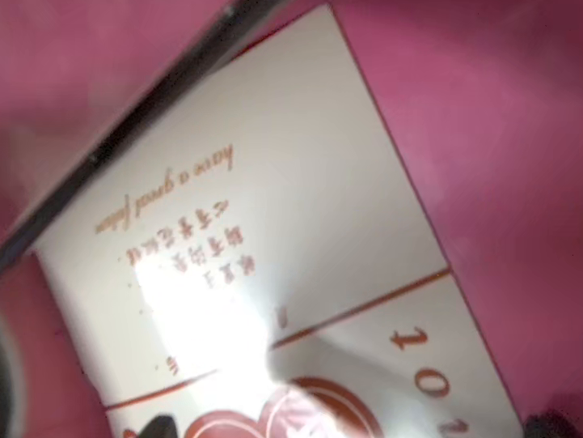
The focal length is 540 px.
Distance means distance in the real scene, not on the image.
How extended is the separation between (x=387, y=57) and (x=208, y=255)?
0.058m

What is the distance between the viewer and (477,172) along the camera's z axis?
0.093 metres

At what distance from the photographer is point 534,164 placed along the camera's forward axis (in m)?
0.088

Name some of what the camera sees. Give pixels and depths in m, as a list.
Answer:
- cream postcard (293,231): 0.114 m

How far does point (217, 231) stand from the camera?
124mm

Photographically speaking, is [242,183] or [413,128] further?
[242,183]

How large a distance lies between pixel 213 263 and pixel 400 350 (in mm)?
44

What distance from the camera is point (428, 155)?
3.79 inches

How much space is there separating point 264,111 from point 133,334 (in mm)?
65

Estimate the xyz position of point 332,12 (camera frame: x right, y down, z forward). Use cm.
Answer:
(0.8, -3.6, 9.8)

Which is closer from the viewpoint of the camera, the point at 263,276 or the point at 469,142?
the point at 469,142

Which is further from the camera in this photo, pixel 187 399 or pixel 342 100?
pixel 187 399

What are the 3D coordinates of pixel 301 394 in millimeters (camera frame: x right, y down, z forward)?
(3, 33, 122)

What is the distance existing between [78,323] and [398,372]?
8.8 centimetres

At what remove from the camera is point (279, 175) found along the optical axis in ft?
0.368

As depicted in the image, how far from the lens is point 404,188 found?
100 mm

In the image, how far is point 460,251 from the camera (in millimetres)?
98

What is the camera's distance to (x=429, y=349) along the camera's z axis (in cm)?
10.5
